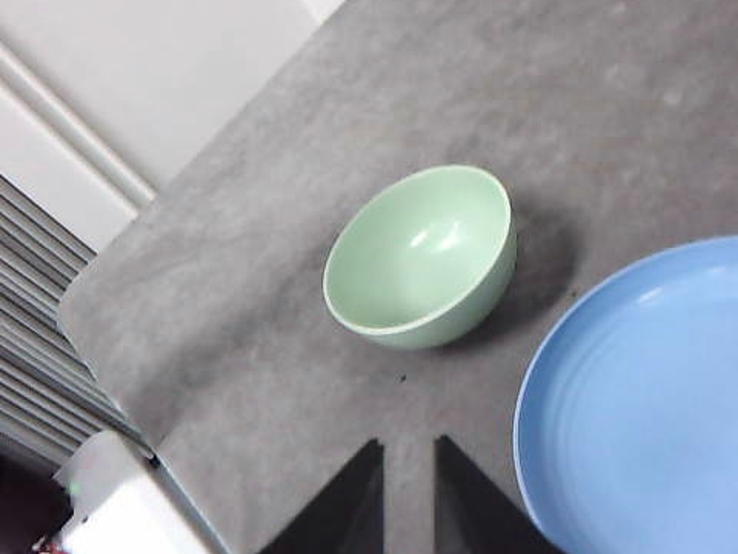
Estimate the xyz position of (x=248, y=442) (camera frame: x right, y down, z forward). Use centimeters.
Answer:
(-8.4, 11.6, 48.8)

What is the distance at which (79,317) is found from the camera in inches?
28.83

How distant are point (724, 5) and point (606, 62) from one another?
3.50 inches

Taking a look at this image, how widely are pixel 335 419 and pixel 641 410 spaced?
200 millimetres

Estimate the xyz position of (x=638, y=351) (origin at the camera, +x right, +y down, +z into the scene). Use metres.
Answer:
(0.144, 0.040, 0.362)

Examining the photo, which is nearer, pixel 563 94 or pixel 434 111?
pixel 563 94

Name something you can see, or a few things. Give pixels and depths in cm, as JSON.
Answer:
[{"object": "plate", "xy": [717, 436], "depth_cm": 31.8}, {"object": "bowl", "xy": [423, 256], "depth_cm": 50.7}]

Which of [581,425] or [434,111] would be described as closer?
[581,425]

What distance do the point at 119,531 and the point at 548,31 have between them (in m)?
0.526

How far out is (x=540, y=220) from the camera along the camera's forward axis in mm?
470

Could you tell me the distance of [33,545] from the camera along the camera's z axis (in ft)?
1.711

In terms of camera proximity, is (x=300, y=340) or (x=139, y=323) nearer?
(x=300, y=340)

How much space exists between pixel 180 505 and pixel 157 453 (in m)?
0.059

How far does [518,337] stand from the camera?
419mm

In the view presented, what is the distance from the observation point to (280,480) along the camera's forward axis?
0.451 meters

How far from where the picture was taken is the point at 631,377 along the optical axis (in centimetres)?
35.6

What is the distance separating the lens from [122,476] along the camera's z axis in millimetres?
536

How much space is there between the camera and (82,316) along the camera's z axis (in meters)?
0.731
